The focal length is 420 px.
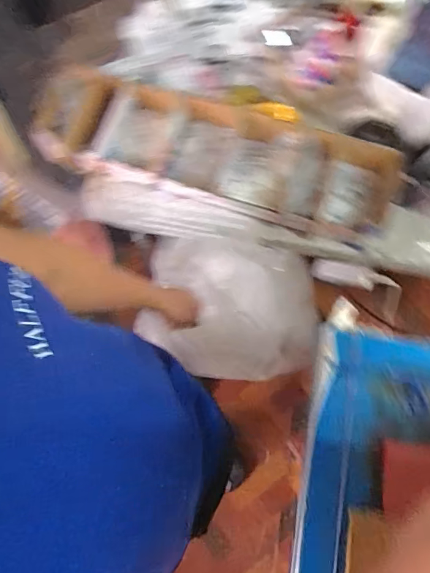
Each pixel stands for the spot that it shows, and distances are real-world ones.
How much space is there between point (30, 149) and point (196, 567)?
1.331m

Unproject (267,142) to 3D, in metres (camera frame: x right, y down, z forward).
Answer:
(0.099, -0.270, 0.792)

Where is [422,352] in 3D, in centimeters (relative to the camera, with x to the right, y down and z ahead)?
(25.5, 8.1, 51.7)

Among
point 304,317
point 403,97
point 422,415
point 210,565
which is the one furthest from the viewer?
point 210,565

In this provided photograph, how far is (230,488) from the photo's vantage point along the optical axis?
52.97 inches

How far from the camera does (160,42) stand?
2.945ft

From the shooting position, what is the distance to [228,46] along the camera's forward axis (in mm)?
895

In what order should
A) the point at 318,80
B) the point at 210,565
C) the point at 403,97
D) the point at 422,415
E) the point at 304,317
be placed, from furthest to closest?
1. the point at 210,565
2. the point at 304,317
3. the point at 318,80
4. the point at 403,97
5. the point at 422,415

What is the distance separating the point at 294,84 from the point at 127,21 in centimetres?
39.4

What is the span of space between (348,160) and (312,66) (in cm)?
21.8

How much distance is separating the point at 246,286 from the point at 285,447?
0.612m

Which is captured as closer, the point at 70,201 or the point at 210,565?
the point at 70,201

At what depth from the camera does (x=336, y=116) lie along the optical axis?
819 mm

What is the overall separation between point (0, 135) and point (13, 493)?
1.073 meters

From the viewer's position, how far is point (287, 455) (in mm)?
1361

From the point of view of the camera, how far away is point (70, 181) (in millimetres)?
1145

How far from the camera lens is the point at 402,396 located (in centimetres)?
50.7

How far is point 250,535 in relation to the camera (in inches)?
52.47

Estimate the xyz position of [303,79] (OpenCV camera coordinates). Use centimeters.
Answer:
(17.5, -40.9, 83.5)

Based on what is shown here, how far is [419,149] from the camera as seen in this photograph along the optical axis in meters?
0.733

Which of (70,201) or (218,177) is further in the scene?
(70,201)

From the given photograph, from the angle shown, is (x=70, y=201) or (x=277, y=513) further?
(x=277, y=513)

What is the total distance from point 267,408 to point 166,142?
0.987 metres
